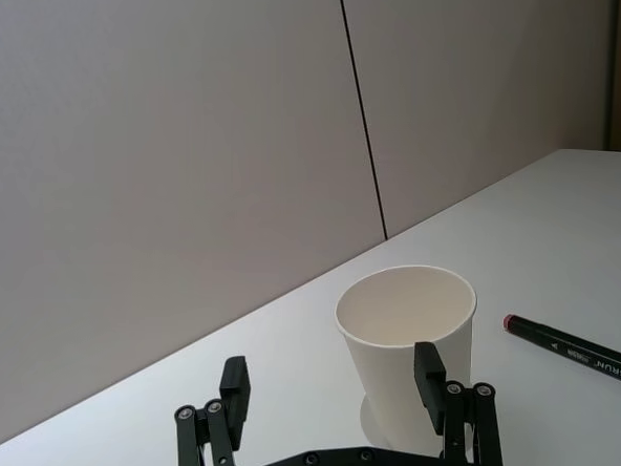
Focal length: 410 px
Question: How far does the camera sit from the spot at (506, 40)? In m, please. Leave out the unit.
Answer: 0.61

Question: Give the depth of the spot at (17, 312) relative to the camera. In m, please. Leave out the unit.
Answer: 0.37

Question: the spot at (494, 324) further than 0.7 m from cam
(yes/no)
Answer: No

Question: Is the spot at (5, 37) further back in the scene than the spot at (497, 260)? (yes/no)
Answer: No

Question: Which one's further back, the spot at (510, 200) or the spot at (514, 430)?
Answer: spot at (510, 200)

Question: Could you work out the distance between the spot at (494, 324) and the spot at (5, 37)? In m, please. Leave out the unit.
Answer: 0.48

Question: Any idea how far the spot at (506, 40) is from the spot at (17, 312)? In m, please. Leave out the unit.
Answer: 0.71

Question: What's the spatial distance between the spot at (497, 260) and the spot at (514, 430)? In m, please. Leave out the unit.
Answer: 0.24

